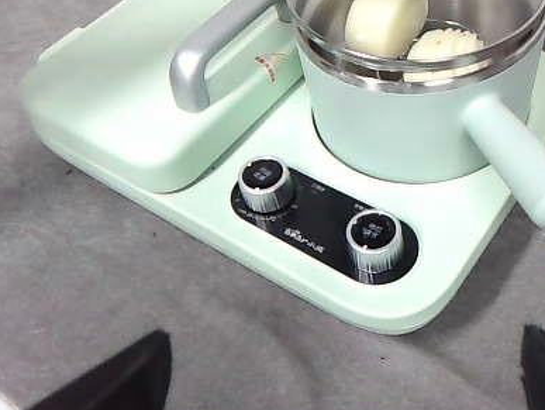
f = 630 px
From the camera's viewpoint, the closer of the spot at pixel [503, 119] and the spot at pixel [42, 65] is the spot at pixel [503, 119].
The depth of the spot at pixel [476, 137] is 35cm.
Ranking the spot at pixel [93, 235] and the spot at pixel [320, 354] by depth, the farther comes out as the spot at pixel [93, 235].
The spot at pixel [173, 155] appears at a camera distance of 42cm.
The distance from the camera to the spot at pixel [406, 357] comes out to 39cm.
